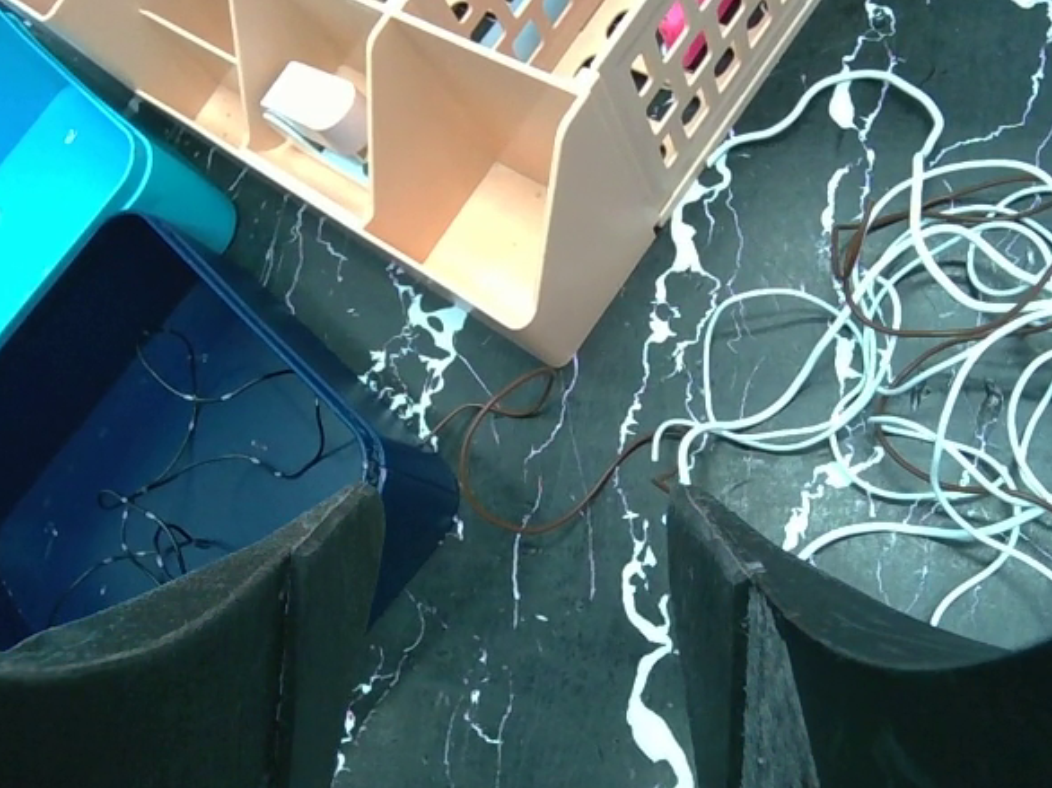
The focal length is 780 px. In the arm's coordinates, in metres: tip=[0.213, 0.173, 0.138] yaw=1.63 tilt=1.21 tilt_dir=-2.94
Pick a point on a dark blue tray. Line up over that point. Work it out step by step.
Dark blue tray: at (67, 420)
Where the gripper would land: (667, 570)
Gap right in the image ≈ -0.275 m
Gap up in the image ≈ 0.079 m
Image right, in the arm's axes = (cos(yaw), sin(yaw)) = (cos(1.63), sin(1.63)) = (-0.059, 0.998)
Image up, in the arm's axes = (-sin(yaw), cos(yaw)) = (-0.998, -0.059)
Move = gap right × image right + gap up × image up = -0.275 × (-0.059, 0.998) + 0.079 × (-0.998, -0.059) = (-0.063, -0.279) m
Goal = tip + move = (0.213, 0.173) + (-0.063, -0.279) = (0.150, -0.106) m
Distance to move = √((-0.063)² + (-0.279)²) = 0.286 m
Lined up before the move (within 0.02 m)? 0.286 ≥ 0.02, so no
